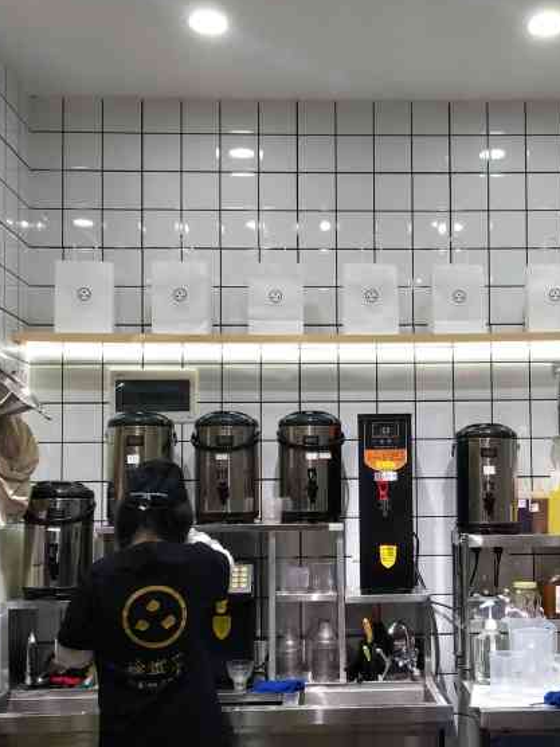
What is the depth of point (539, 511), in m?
3.423
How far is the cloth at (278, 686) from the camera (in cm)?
331.5
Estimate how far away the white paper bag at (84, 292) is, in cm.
354.9
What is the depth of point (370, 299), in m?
3.570
